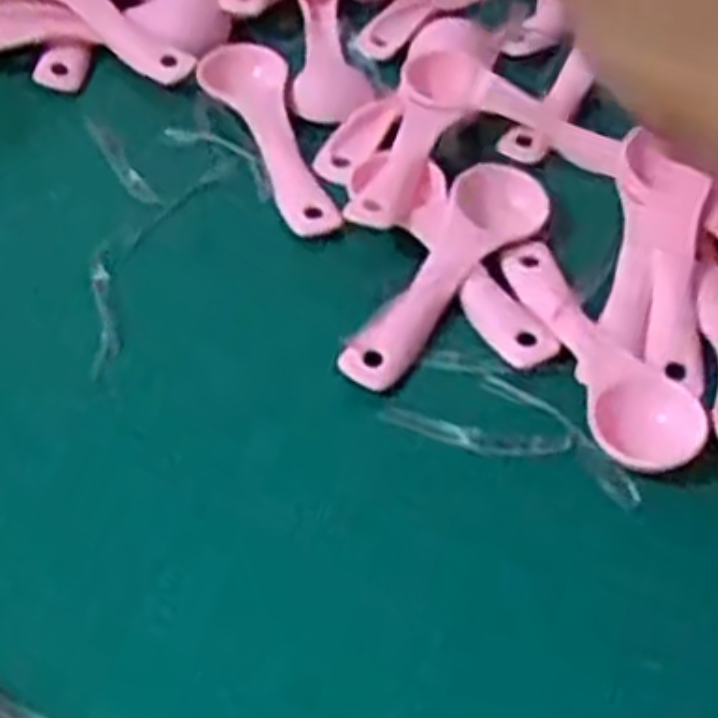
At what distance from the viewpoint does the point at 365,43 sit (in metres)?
0.549

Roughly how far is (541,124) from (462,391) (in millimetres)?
138

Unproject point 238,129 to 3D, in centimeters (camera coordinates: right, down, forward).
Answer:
(-4.9, -9.3, 50.7)

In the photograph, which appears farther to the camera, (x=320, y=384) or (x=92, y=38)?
(x=92, y=38)

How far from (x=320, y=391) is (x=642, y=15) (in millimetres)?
163

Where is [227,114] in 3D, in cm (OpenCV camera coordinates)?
(-5.4, -9.9, 51.1)

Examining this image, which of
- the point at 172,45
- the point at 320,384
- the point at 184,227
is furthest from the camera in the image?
the point at 172,45

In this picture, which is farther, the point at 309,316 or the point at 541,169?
the point at 541,169

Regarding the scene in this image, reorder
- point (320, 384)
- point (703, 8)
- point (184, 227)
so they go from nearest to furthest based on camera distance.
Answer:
point (703, 8)
point (320, 384)
point (184, 227)

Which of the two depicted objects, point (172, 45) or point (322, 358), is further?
point (172, 45)

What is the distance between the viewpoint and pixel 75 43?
538 millimetres

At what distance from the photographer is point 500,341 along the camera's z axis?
434 mm

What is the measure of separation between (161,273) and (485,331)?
121 millimetres

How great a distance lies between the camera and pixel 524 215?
46.2cm

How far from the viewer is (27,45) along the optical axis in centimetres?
54.1

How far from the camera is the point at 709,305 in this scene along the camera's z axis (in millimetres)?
433

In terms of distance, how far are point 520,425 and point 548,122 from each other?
6.02 inches

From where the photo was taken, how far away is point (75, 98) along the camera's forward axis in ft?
1.735

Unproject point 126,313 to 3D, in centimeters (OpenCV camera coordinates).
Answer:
(-8.2, -1.6, 45.0)

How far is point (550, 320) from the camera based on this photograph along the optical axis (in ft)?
1.427

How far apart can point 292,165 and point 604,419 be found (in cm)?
17.4

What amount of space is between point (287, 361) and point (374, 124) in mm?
125

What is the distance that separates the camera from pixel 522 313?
0.438 m
